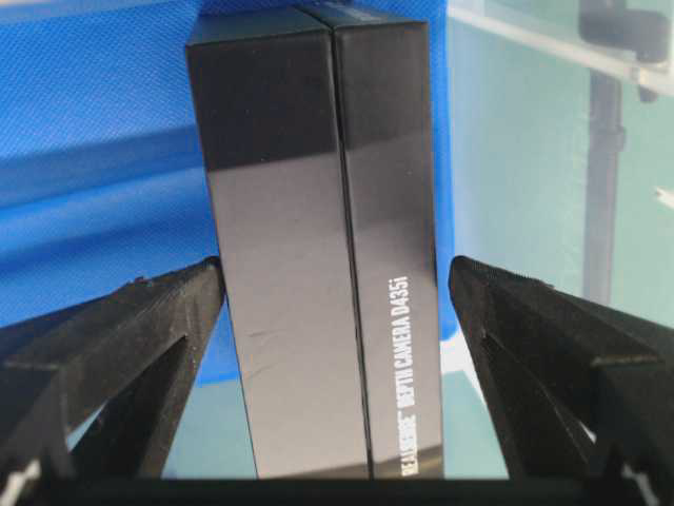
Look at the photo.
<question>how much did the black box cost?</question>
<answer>i can't tell what it cost from the photo.</answer>
<question>Is it the spot at 370,121 or the spot at 23,245 that's farther from the camera?</question>
<answer>The spot at 23,245.</answer>
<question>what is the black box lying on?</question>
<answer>it's lying on a blue fabric-like item.</answer>
<question>Which one is more in the foreground, the black rectangular box at pixel 317,241 or the spot at 61,120?</question>
<answer>The black rectangular box at pixel 317,241.</answer>
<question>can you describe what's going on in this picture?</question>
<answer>a glossy black box with white lettering on its side sits between two dark gripper fingers. there's blue textured material behind it, and a pale green surface with some blurry grey and dark parts off to the right.</answer>
<question>How much distance separates the camera from the spot at 121,31?</question>
<answer>20.2 cm.</answer>
